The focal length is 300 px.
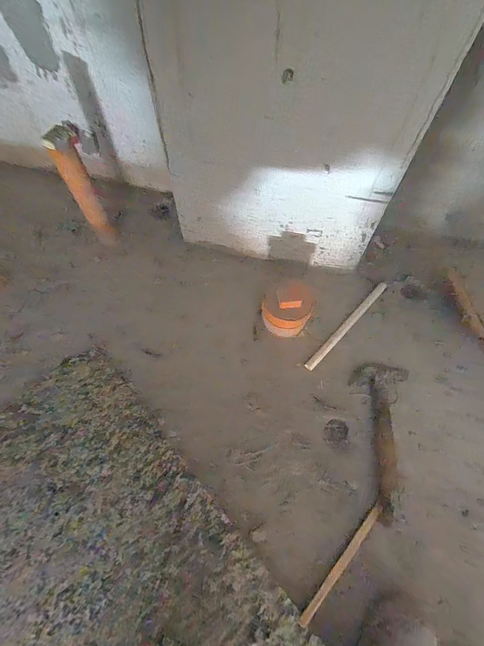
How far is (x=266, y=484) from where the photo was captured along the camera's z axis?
23.41 inches

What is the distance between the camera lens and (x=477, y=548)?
0.551 meters

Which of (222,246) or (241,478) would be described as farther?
(222,246)

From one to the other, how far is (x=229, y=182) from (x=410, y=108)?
1.217 feet

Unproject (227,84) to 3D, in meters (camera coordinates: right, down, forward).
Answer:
(-0.026, -0.431, 0.539)

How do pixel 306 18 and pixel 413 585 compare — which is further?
pixel 413 585

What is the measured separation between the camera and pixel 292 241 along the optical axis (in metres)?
0.824

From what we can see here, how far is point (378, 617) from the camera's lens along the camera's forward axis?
47.9 cm

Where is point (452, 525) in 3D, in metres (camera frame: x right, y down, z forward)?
(0.400, 0.385, 0.566)

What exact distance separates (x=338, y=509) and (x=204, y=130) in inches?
31.35

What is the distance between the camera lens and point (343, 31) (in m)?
0.432

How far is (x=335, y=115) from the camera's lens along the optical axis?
1.723 ft

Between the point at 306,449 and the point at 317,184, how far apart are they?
1.846ft

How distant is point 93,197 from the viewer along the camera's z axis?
0.774m

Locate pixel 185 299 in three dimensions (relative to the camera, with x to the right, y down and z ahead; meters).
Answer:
(-0.150, -0.063, 0.792)

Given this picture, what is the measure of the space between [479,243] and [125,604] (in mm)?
1187

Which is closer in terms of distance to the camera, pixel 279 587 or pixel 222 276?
pixel 279 587

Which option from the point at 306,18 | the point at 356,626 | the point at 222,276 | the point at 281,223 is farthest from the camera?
the point at 222,276

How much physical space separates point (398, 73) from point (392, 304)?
1.609 feet

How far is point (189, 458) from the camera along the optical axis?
2.003 feet

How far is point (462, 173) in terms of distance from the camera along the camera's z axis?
28.88 inches

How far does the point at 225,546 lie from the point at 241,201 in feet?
2.382

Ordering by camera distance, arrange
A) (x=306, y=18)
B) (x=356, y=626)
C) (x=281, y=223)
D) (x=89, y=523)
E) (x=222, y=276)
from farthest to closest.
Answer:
(x=222, y=276) → (x=281, y=223) → (x=89, y=523) → (x=356, y=626) → (x=306, y=18)
